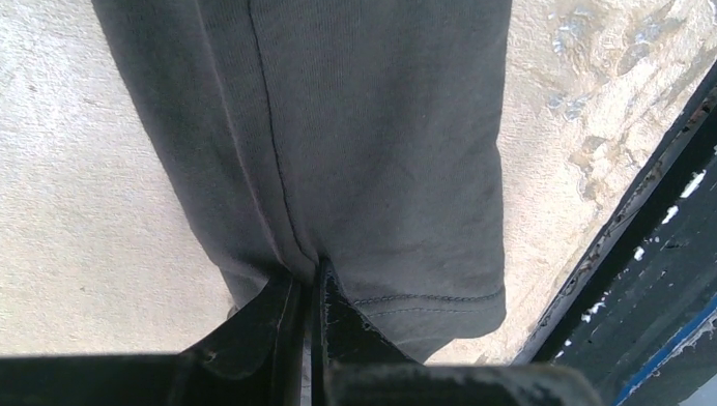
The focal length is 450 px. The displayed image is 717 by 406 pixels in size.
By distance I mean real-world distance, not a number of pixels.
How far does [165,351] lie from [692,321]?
0.244 meters

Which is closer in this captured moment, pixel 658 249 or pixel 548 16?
pixel 548 16

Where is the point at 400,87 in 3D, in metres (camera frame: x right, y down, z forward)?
(0.011, -0.029, 0.114)

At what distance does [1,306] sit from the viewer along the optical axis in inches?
5.48

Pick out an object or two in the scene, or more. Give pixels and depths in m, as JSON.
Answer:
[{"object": "long dark grey strip", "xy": [344, 117], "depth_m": 0.116}]

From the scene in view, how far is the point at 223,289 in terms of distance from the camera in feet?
0.510

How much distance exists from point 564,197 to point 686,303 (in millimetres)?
107

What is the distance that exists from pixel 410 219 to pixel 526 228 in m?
0.055

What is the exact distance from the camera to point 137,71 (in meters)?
0.098

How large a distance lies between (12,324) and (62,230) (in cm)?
4.9

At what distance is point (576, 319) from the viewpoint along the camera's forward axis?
8.42 inches

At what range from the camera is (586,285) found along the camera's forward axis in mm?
199

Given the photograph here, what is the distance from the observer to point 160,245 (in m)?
0.138

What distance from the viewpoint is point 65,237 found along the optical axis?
0.421 ft

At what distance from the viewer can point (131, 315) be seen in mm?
154

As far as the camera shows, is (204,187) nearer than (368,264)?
Yes

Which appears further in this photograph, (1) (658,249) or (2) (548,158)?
(1) (658,249)

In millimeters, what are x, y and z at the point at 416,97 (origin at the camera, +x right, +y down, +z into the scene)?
(15, -27, 116)
